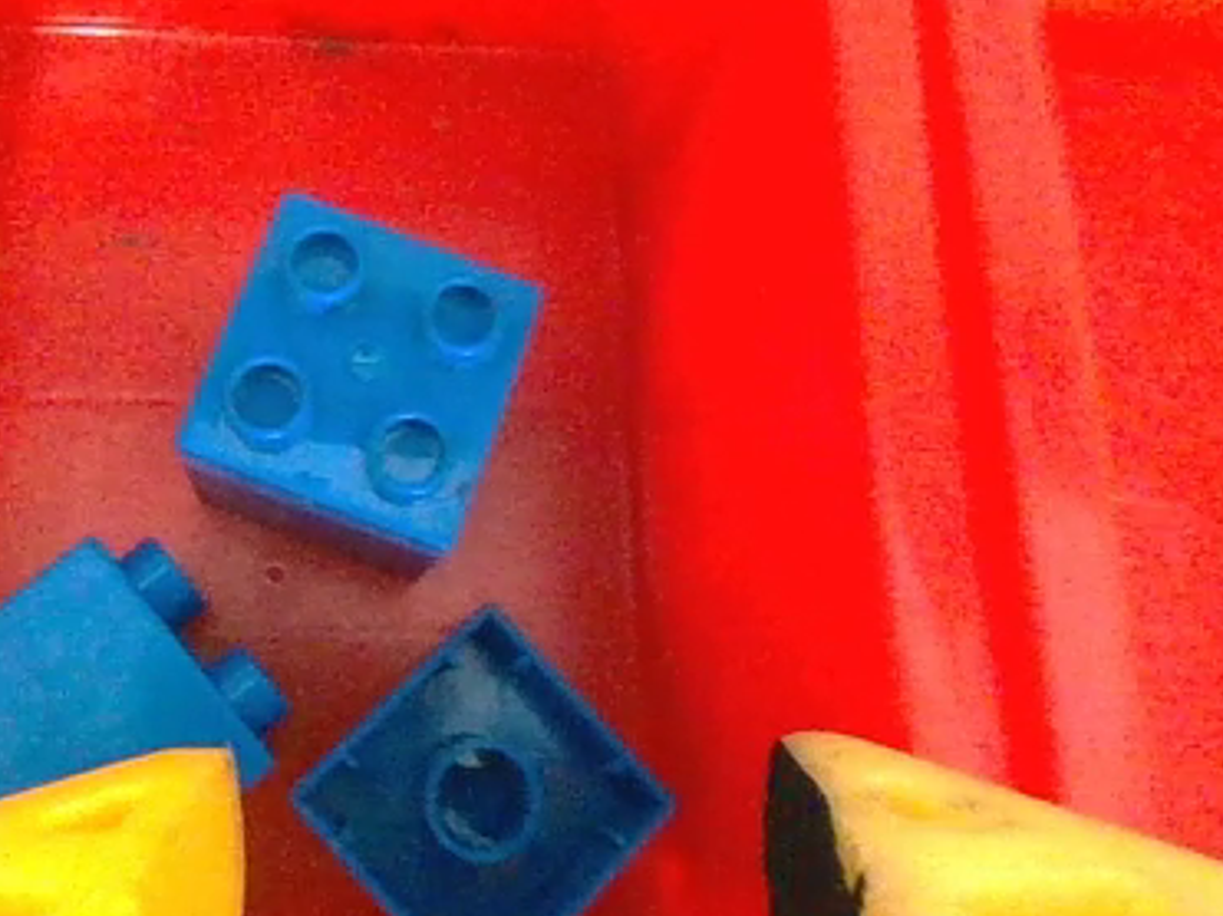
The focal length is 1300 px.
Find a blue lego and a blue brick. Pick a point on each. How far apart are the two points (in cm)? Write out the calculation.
Blue lego: pixel (479, 802), depth ≈ 14.7 cm
Blue brick: pixel (354, 390), depth ≈ 14.1 cm
Gap in the image plane ≈ 4.9 cm
Depth gap = 14.7 - 14.1 = 0.6 cm
Distance = sqrt(gap in the image plane^2 + depth gap^2) = sqrt(4.9^2 + 0.6^2) = 4.9 cm
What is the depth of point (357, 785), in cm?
14.6
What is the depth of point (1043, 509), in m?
0.10
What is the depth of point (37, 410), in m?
0.17
